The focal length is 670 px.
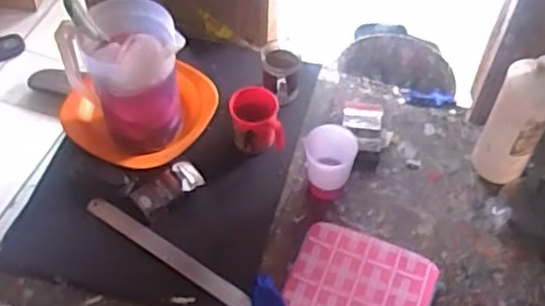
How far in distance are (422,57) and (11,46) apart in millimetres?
1381

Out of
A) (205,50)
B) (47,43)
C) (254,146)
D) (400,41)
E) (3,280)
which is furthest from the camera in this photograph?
(47,43)

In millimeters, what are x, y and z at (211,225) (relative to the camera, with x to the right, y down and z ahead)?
(-94, 113, 1038)

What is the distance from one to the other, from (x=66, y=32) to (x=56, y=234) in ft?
0.992

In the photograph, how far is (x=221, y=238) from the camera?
1.027 m

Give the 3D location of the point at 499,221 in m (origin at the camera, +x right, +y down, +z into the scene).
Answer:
(0.358, 0.108, 1.033)

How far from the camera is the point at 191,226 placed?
3.406 feet

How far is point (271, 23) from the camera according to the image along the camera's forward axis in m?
1.255

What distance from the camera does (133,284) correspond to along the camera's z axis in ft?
3.184

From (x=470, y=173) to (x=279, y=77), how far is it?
0.352 metres

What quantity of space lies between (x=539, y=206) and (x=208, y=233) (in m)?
0.524

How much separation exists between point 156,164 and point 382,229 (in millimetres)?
375

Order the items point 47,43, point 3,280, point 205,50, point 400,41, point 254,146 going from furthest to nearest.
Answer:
point 47,43, point 400,41, point 205,50, point 254,146, point 3,280

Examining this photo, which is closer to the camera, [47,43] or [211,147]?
[211,147]

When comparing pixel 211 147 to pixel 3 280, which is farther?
pixel 211 147

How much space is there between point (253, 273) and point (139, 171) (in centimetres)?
24.4

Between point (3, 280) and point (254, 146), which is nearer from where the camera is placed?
point (3, 280)

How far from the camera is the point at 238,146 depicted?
3.491 feet

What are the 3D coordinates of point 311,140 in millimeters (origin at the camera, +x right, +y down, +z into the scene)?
(59, -19, 1011)

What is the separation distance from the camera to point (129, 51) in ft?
3.090

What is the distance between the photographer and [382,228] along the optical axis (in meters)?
1.029

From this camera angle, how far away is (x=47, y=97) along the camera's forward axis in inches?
84.25

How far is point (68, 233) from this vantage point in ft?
3.394
